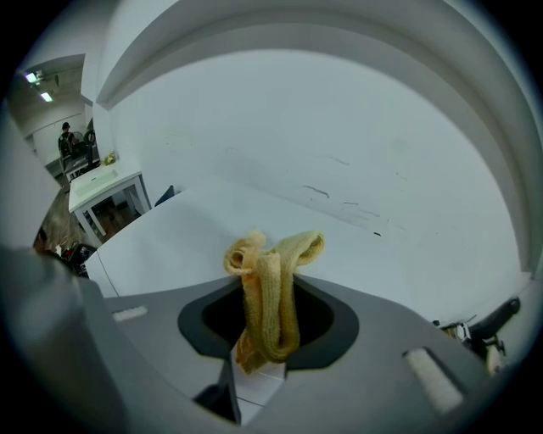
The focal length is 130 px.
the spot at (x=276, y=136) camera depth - 31.4 cm
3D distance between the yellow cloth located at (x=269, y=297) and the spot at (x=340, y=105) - 37.6 cm
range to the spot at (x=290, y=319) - 8.2 cm
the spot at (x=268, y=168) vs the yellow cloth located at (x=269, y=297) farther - the spot at (x=268, y=168)
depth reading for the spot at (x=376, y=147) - 23.4 cm
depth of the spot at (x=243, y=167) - 39.4 cm
